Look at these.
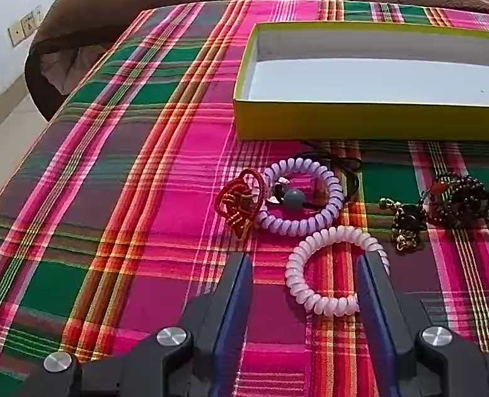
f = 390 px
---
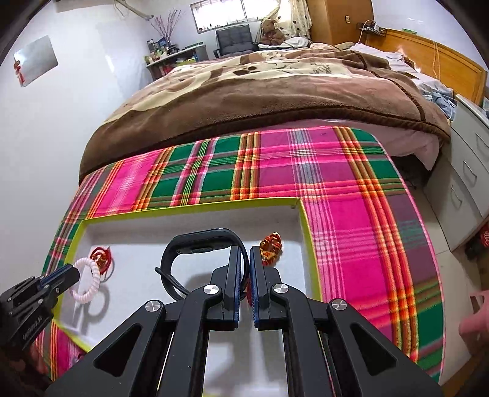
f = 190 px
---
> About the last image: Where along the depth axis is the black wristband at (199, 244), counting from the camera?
5.0 inches
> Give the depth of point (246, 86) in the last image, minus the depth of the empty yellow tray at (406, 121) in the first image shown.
13.7 inches
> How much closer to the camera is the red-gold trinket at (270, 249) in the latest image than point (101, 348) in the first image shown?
1.2 inches
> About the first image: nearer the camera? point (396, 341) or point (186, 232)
point (396, 341)
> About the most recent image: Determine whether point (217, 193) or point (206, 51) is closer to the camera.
point (217, 193)
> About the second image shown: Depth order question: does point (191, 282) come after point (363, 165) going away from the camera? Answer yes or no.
no
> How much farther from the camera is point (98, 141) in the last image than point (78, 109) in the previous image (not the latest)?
10.2 inches
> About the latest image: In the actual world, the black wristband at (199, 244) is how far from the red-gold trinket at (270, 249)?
2.3 inches
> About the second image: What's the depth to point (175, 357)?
1.6 inches
